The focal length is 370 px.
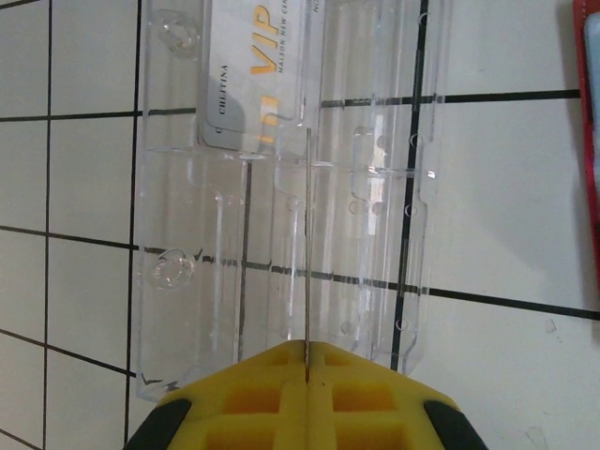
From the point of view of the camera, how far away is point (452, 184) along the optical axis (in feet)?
0.618

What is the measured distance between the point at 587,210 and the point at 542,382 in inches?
3.31

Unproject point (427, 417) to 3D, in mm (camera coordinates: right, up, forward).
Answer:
(21, -31, 60)

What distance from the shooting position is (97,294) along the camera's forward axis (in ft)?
0.974

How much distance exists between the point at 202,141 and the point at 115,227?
7.43 inches

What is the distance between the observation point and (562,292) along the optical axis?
0.171 meters

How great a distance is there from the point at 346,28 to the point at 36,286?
33.2cm

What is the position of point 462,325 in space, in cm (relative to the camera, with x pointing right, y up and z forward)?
(8.4, -5.1, 18.9)

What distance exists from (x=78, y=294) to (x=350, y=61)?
0.913 ft

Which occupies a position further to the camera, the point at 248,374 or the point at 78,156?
the point at 78,156

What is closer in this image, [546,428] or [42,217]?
[546,428]

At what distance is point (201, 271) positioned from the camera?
0.834 feet

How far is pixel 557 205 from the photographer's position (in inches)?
6.72

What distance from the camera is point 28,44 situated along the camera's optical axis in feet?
1.044

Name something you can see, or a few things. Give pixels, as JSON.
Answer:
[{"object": "clear tray", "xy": [412, 216]}, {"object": "thin card", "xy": [307, 244]}]

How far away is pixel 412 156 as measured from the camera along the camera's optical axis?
19.5cm

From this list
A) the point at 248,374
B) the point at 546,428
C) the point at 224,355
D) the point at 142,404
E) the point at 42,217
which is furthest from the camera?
the point at 42,217

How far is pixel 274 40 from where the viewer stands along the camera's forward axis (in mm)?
148
